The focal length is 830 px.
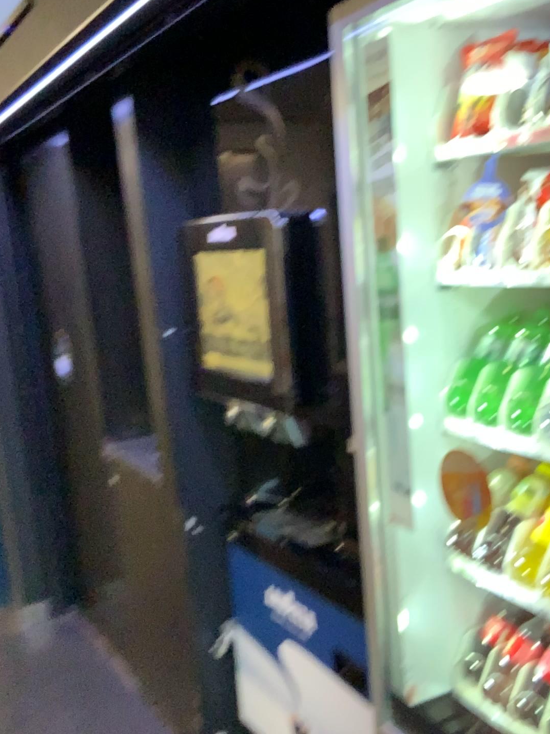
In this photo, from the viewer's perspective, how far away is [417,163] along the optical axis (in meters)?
1.46

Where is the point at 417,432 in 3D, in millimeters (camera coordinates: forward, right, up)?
(1541, 268, -123)

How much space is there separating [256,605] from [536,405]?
96cm

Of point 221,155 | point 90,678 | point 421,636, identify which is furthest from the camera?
point 90,678

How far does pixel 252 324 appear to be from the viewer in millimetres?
1740

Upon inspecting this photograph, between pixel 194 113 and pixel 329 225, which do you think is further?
pixel 194 113

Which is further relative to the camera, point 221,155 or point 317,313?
point 221,155

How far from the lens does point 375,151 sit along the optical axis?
1474 millimetres

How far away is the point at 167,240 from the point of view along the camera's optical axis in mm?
2082

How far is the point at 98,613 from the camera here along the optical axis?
285 centimetres

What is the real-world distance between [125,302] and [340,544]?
4.18 feet

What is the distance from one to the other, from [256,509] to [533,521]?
0.93 metres

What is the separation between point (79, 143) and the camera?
2.58 meters

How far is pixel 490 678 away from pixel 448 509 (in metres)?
0.43

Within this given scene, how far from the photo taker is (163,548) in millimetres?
2187

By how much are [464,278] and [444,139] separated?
9.2 inches

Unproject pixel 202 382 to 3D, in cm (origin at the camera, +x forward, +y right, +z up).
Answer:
(191, -17, -4)

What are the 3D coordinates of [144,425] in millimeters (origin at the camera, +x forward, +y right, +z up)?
(2519, -396, -176)

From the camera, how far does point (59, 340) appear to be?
9.17 ft

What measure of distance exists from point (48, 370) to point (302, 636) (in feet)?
5.07

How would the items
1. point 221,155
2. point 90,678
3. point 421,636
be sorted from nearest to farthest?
point 421,636 → point 221,155 → point 90,678

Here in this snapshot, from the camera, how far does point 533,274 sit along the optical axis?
4.20ft

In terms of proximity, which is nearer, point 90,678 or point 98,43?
point 98,43
